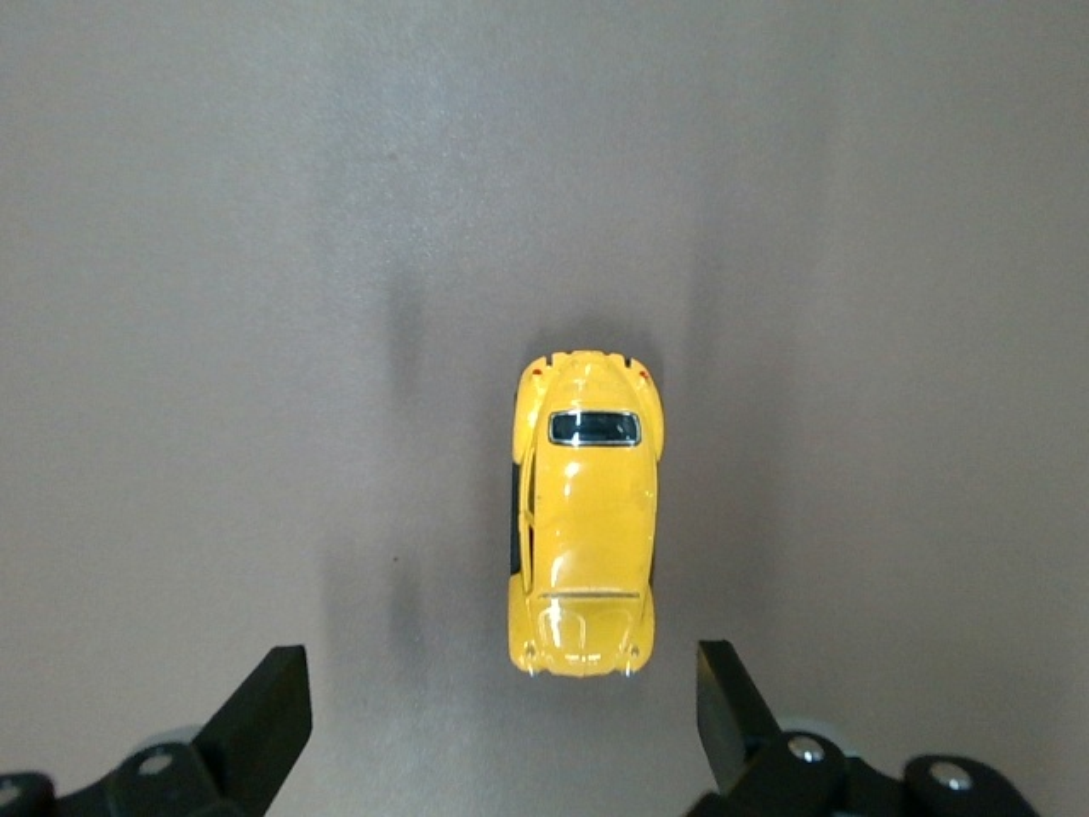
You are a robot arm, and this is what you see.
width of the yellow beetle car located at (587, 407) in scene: 0.044 m
